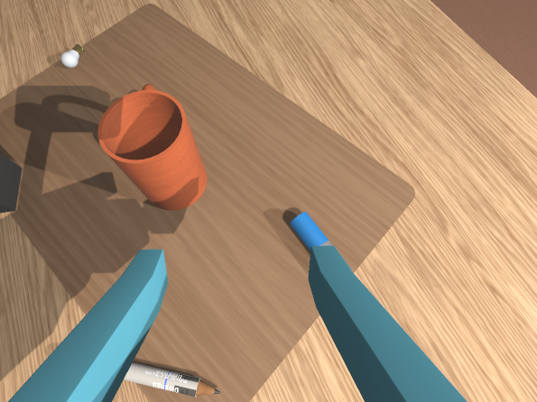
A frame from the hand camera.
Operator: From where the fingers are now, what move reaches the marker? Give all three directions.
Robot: left: 60 mm, down: 173 mm and forward: 67 mm
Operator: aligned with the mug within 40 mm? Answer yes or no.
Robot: no
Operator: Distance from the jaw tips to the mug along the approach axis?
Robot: roughly 209 mm
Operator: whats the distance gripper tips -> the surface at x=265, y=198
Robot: roughly 211 mm
